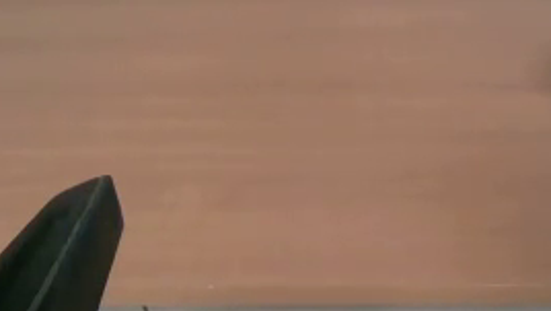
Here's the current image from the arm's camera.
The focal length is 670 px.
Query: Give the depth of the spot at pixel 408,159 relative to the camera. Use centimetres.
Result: approx. 53.0cm
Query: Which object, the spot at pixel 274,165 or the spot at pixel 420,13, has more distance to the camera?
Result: the spot at pixel 420,13
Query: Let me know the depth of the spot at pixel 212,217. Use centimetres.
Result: approx. 47.8cm
